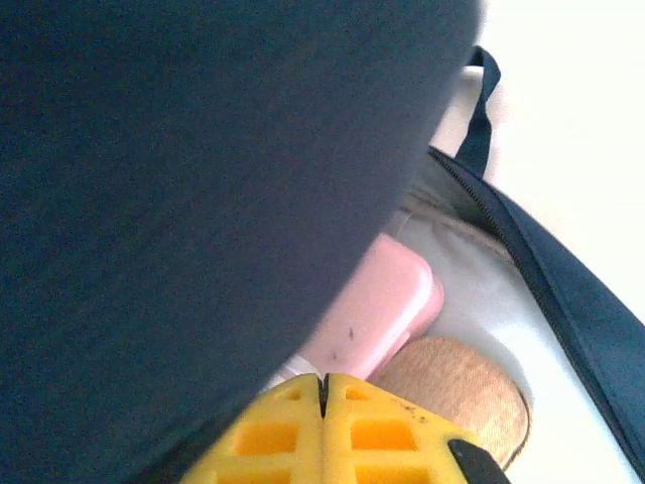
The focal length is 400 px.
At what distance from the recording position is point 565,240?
207 mm

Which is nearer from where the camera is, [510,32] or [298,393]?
[298,393]

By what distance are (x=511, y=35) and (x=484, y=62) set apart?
4.2cm

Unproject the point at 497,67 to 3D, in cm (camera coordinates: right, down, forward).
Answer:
(11.0, -11.2, 24.6)

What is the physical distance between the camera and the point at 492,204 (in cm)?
16.4

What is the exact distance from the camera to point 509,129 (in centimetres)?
24.1

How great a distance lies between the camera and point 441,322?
19.7cm

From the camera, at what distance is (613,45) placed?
0.224 meters

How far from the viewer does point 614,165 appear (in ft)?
0.676

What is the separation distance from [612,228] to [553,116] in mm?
75

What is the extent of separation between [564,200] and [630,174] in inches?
1.23

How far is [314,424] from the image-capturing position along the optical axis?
68mm

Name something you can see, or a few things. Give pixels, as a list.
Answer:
- pink case (378, 313)

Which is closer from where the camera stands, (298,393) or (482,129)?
(298,393)

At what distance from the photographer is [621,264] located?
19.2cm

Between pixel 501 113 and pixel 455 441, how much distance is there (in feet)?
0.770

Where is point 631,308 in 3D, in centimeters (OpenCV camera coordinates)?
(14.6, 2.9, 18.5)

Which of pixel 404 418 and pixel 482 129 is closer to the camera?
pixel 404 418
